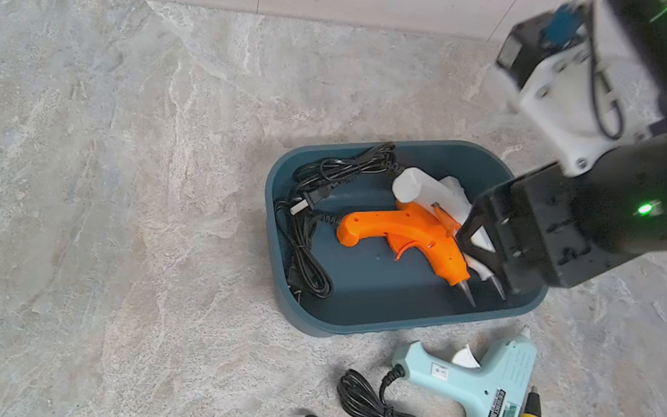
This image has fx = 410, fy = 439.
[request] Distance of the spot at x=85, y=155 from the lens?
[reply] 37.3 cm.
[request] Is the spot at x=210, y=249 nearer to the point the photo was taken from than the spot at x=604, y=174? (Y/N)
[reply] N.
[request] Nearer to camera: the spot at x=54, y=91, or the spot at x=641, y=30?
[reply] The spot at x=641, y=30.
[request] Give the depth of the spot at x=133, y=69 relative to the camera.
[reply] 43.6 cm.
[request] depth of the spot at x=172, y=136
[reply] 41.1 cm.
